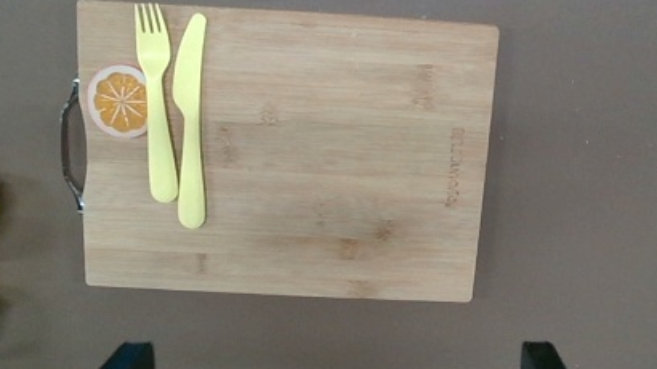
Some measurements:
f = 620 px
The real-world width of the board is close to 32.3cm.
